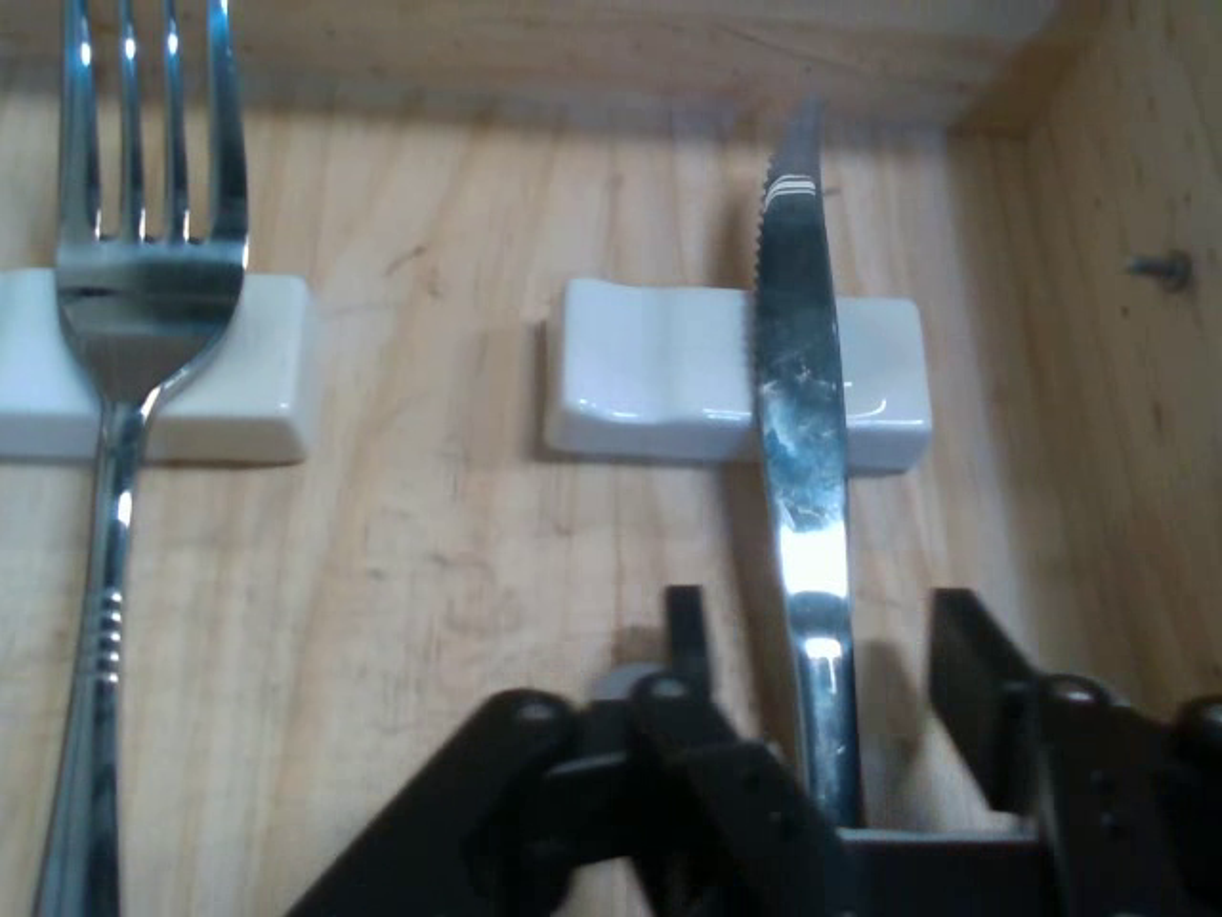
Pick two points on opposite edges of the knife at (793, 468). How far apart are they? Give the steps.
True size ≈ 1.5 cm
Opposite edges: (764, 470), (846, 465)
Size in the image = √((846 − 764)² + (470 − 465)²) = 82 px
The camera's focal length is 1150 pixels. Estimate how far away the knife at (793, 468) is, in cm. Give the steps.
Depth = focal length × true size / size in the image = 1150 × 1.5 / 82 = 21.0 cm
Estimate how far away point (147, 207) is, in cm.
21.4
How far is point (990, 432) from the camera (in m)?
0.24
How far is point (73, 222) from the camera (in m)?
0.21
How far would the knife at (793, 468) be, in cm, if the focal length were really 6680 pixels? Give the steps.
Depth = focal length × true size / size in the image = 6680 × 1.5 / 82 = 122.2 cm
